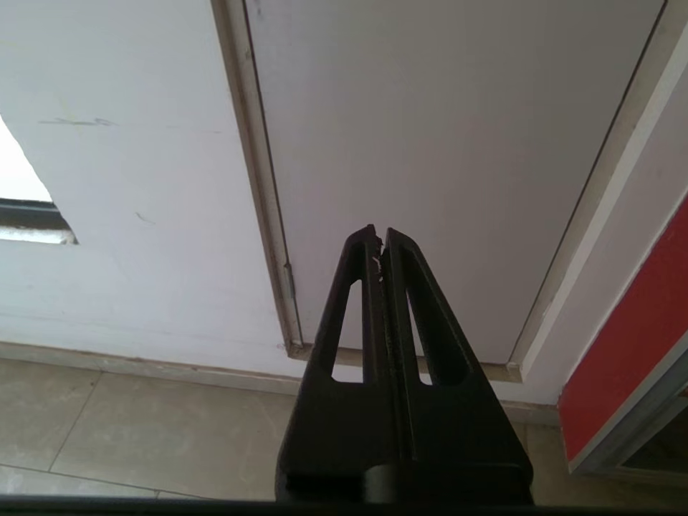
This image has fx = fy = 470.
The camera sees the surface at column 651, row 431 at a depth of 81.9 cm.
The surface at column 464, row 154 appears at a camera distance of 74.1 cm.
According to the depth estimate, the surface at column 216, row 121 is 72.9 cm from the camera.
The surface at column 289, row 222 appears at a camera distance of 90.3 cm.
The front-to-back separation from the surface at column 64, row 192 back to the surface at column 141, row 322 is 28.7 cm.
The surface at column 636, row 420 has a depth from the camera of 80.4 cm.
